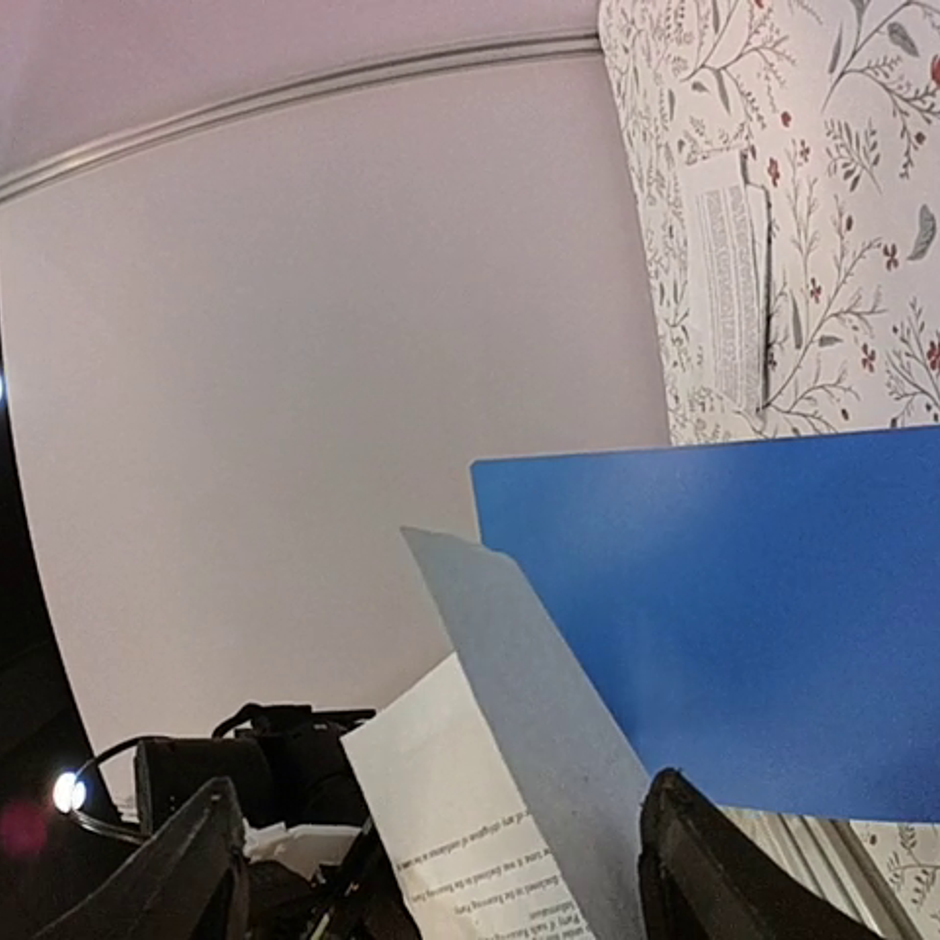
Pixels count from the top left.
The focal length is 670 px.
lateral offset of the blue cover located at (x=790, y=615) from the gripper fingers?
Right 5.3 in
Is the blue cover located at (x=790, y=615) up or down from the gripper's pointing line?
Down
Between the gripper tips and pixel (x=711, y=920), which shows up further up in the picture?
The gripper tips
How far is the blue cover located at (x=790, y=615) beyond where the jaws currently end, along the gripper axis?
4.6 in
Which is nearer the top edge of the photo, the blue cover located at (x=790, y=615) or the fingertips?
The blue cover located at (x=790, y=615)
